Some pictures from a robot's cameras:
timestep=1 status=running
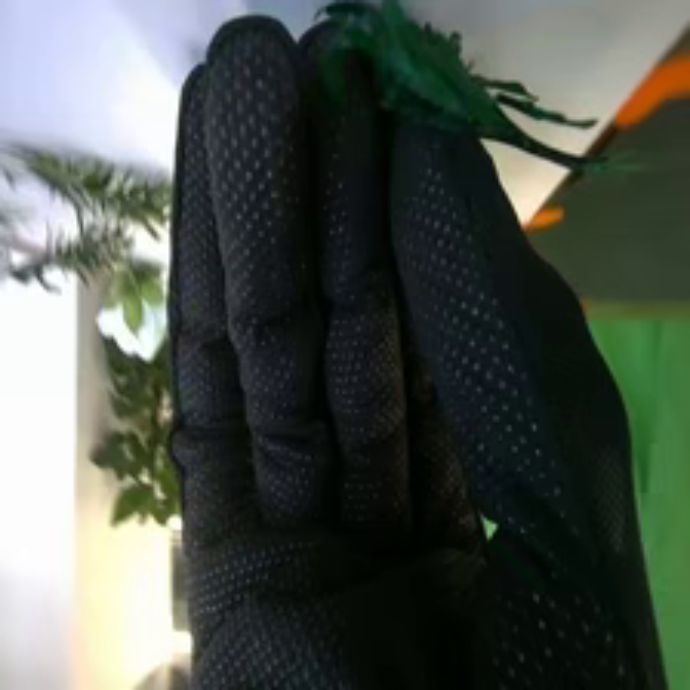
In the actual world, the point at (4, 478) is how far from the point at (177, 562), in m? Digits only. 1.34
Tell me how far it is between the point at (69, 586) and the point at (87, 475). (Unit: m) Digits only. 0.43
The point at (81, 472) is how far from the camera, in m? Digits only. 2.46
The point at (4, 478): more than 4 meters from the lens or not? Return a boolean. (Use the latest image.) False
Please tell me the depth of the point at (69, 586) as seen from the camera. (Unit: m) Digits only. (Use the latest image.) 2.39
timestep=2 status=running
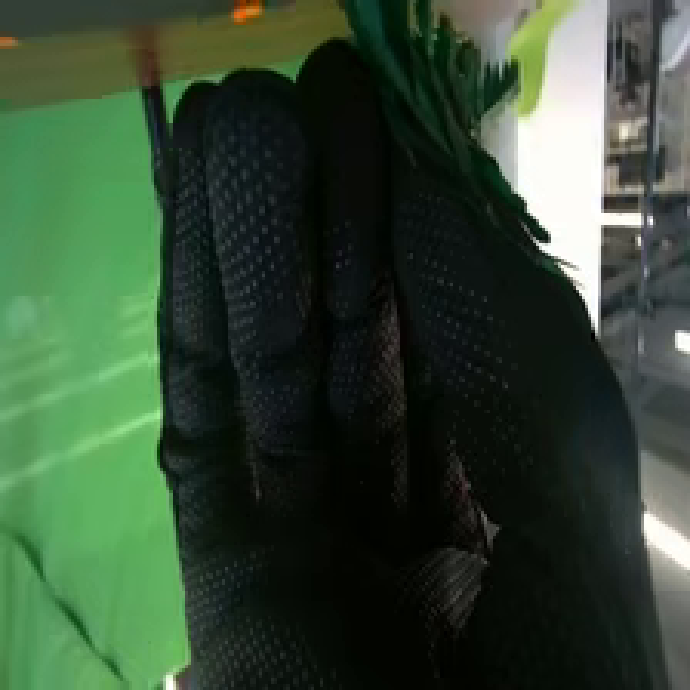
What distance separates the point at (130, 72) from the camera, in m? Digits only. 0.30
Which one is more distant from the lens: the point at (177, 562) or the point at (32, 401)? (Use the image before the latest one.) point at (177, 562)
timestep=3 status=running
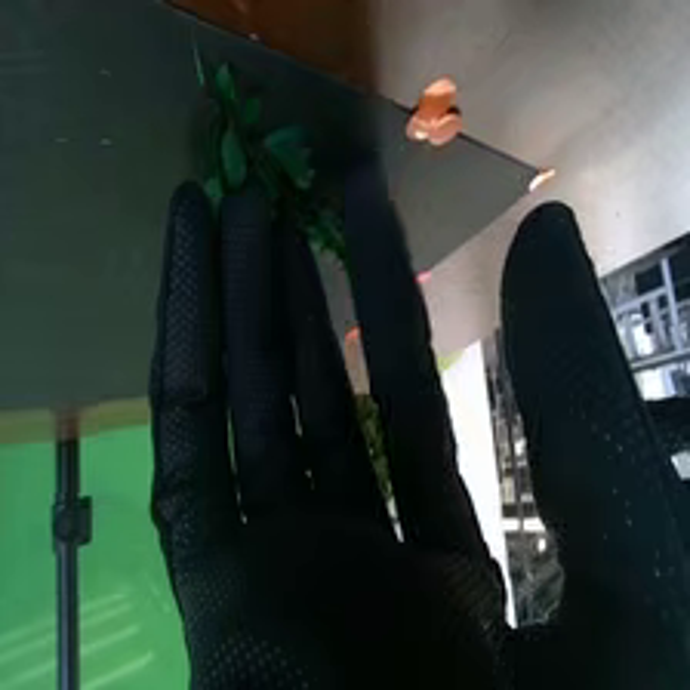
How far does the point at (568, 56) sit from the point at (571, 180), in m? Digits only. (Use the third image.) 0.09
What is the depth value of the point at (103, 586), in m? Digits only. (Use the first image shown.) 2.59
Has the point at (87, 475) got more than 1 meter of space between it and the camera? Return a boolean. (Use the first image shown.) True
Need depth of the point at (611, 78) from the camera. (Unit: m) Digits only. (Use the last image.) 0.14
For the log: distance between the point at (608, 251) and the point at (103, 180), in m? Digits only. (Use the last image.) 0.38
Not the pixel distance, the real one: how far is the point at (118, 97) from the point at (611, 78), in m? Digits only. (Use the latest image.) 0.17
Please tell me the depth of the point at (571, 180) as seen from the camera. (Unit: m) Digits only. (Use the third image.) 0.20
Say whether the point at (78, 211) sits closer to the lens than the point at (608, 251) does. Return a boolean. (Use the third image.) True
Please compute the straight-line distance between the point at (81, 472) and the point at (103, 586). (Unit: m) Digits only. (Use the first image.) 0.53
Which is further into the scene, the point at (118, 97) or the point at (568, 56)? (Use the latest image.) point at (568, 56)
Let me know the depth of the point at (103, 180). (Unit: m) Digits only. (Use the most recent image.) 0.11
